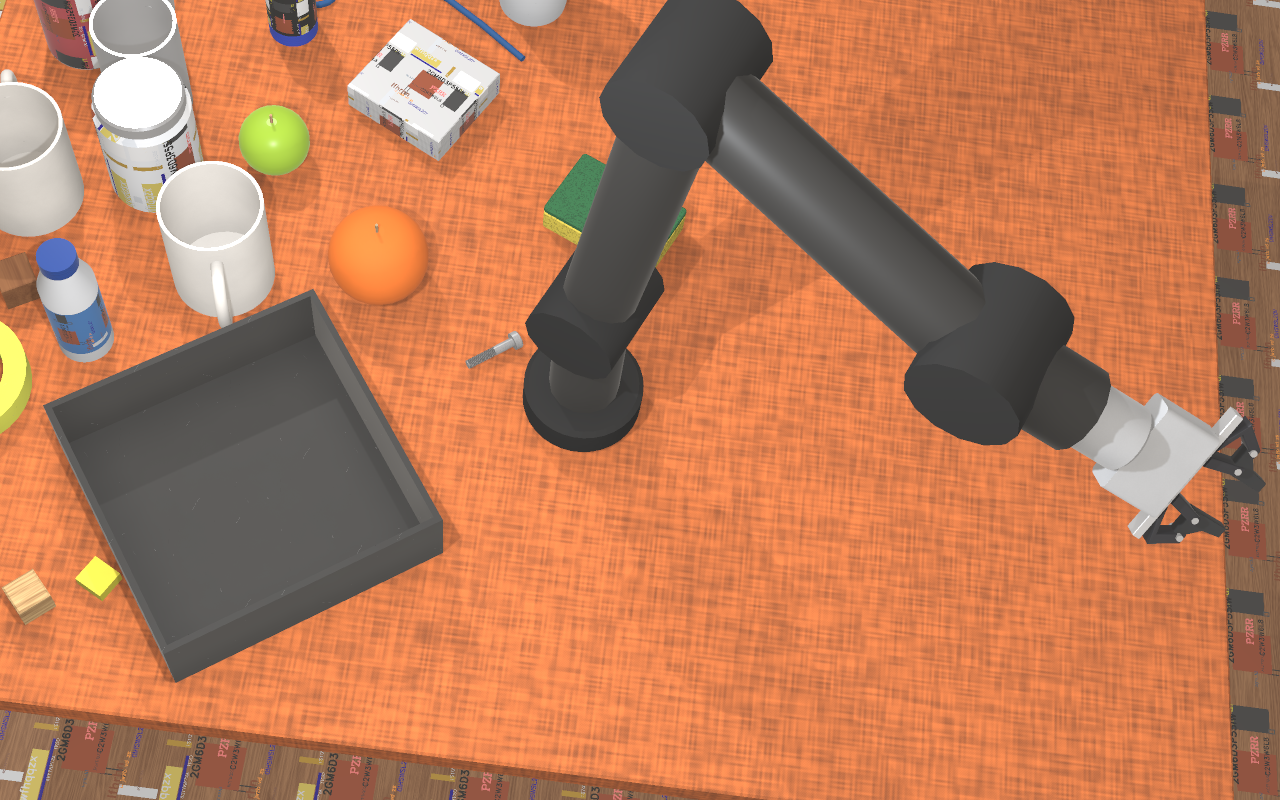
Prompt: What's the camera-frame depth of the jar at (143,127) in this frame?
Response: 1.50 meters.

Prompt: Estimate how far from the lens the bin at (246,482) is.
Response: 1.51 meters.

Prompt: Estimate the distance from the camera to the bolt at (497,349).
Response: 1.57 meters.

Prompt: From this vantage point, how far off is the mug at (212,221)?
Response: 1.59 meters.

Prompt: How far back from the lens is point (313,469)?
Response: 1.52 meters.

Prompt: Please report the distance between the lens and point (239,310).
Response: 1.57 meters.

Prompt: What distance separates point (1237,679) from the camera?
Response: 2.30 meters.

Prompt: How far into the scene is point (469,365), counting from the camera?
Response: 1.56 meters.

